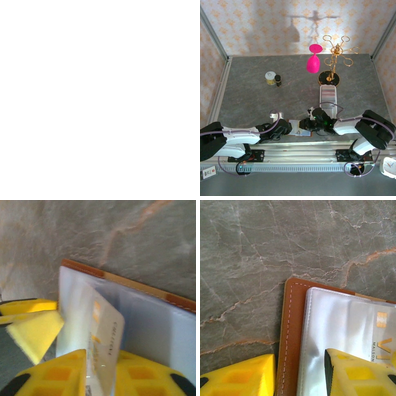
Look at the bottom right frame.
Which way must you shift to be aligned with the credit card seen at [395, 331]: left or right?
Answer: right
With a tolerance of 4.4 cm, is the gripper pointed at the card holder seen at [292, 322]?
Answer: yes
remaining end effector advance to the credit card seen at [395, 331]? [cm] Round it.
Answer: 3 cm
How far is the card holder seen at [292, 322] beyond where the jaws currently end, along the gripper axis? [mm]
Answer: 9 mm
